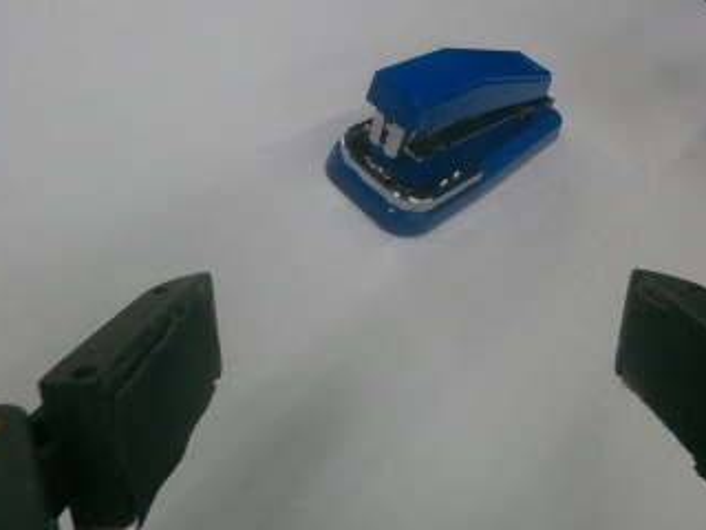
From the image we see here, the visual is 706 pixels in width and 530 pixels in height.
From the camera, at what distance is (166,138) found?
0.691ft

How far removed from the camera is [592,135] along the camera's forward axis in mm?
271

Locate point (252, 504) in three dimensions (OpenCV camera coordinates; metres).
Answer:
(-0.028, 0.067, 0.134)

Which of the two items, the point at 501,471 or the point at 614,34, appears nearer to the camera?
the point at 501,471

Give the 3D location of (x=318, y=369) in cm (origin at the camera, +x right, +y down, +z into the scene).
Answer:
(-1.1, 3.5, 16.0)

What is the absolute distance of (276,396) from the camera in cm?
15.3

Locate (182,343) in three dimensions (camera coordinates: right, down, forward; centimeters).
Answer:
(-2.9, 1.3, 8.1)

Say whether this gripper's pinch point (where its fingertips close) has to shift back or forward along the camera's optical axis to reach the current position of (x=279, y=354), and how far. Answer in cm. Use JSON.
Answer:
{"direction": "forward", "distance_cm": 4.9}

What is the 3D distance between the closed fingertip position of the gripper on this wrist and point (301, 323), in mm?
66

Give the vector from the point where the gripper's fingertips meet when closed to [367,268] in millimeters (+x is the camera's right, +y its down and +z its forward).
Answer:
(-8, -6, 75)

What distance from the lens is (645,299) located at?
3.27 inches

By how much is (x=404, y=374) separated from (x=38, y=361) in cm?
11.4

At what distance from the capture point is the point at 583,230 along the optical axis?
0.729 feet

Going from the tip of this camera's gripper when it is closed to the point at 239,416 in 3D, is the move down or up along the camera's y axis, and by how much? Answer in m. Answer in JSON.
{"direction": "down", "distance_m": 0.039}

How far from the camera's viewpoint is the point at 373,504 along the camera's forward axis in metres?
0.139

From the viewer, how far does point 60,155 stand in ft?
0.639

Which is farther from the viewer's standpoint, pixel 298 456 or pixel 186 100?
pixel 186 100

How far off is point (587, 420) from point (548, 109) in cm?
16.7

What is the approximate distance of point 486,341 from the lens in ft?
0.583

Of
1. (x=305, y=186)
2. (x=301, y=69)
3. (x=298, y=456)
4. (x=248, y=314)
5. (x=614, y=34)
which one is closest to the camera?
(x=298, y=456)

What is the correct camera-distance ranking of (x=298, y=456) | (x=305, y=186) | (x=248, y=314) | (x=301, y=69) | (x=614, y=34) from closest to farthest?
(x=298, y=456), (x=248, y=314), (x=305, y=186), (x=301, y=69), (x=614, y=34)

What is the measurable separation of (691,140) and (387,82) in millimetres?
232

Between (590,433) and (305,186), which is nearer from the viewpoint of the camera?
(590,433)

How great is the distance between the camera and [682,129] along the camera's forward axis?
294mm

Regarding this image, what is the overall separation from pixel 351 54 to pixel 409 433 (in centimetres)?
21.4

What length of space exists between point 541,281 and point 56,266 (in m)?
0.184

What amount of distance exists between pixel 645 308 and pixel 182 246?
15.1cm
